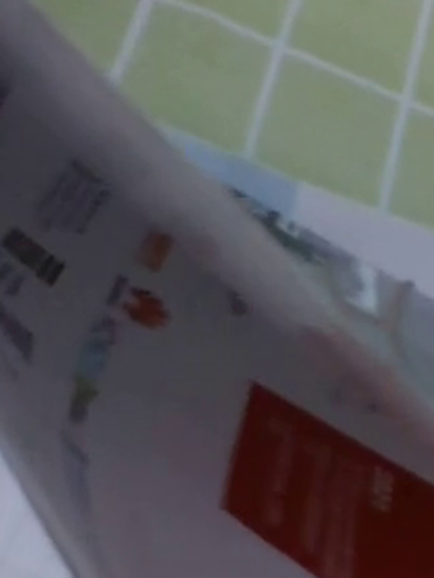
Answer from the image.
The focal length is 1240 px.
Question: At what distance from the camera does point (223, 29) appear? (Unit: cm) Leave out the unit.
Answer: 34.6

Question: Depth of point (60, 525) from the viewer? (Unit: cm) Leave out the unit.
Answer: 26.0

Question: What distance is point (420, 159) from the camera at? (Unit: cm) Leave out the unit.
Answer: 34.0

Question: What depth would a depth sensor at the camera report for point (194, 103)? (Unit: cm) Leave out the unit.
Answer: 32.9

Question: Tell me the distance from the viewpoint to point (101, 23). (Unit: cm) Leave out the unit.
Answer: 33.4

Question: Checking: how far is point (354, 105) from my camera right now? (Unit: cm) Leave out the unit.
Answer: 34.4

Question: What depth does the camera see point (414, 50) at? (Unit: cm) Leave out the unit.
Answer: 36.0

